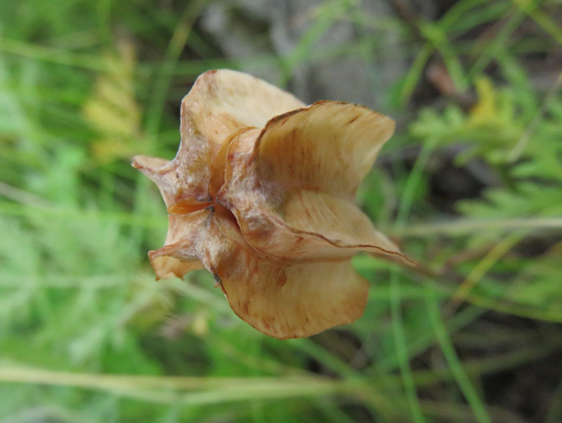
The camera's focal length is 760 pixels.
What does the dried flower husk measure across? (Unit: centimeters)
2.1 centimetres.

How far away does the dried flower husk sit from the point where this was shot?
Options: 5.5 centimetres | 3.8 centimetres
5.5 centimetres

